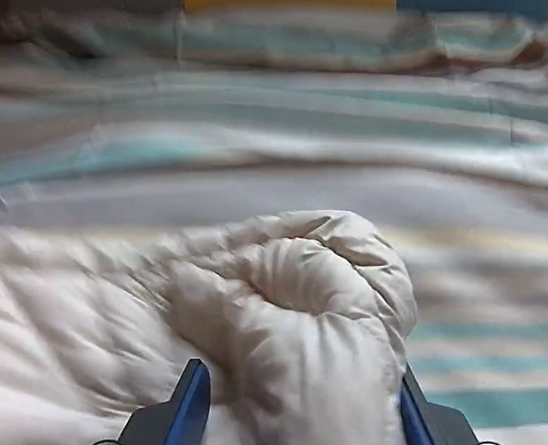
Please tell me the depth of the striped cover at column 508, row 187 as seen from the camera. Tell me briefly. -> That's 24.9cm.
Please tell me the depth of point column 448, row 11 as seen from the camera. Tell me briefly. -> That's 69.5cm.
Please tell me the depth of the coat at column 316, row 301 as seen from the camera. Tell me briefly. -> That's 11.0cm.
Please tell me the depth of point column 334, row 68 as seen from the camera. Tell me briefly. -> That's 65.5cm.
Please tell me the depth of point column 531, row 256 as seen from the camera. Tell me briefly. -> That's 20.2cm.
